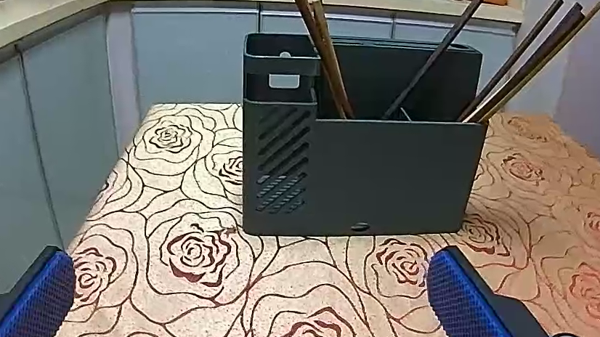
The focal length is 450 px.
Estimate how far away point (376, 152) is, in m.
0.353
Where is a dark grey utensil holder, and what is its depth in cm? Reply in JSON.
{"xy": [319, 173], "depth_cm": 36.4}
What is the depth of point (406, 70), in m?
0.366
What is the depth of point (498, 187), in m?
0.458
